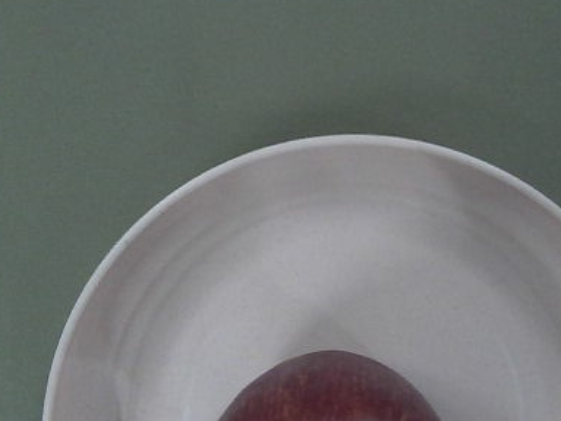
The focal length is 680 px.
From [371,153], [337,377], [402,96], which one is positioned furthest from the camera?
[402,96]

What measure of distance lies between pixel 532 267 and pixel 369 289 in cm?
5.3

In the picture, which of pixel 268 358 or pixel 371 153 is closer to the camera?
pixel 371 153

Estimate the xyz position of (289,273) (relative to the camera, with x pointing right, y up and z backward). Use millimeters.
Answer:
(3, -21, -230)

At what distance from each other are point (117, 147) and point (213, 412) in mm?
97

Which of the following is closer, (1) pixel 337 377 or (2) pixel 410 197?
(1) pixel 337 377

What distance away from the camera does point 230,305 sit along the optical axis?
0.760 ft

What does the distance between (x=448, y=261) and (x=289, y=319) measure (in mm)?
57

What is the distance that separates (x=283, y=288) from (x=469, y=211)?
67 mm

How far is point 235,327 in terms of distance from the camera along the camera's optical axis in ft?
0.762

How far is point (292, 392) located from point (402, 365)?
0.060m

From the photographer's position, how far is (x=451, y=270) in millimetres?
225

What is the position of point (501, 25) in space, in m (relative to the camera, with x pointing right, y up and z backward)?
(0.074, 0.062, -0.227)

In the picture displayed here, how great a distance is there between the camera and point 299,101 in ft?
0.764

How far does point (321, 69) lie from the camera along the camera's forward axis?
23.2 cm

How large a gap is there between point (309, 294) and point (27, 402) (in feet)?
0.355

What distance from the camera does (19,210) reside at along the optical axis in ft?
0.794

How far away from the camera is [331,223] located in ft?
0.739

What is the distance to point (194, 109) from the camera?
236 millimetres

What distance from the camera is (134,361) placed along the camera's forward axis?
0.230 meters

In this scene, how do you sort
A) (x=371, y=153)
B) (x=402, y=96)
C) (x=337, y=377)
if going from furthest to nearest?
(x=402, y=96) > (x=371, y=153) > (x=337, y=377)

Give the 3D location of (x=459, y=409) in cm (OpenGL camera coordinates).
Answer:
(6.0, -6.7, -22.7)
